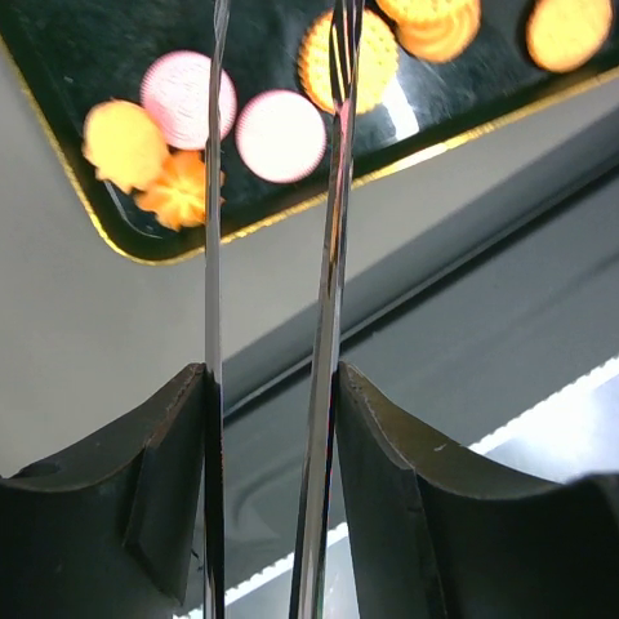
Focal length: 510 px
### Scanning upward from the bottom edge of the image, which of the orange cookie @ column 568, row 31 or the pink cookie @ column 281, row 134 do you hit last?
The orange cookie

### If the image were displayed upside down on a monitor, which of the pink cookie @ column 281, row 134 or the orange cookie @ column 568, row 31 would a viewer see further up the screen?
The pink cookie

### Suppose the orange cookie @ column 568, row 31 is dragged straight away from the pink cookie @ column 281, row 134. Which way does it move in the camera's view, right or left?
Right

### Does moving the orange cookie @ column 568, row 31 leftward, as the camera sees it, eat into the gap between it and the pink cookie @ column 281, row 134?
Yes

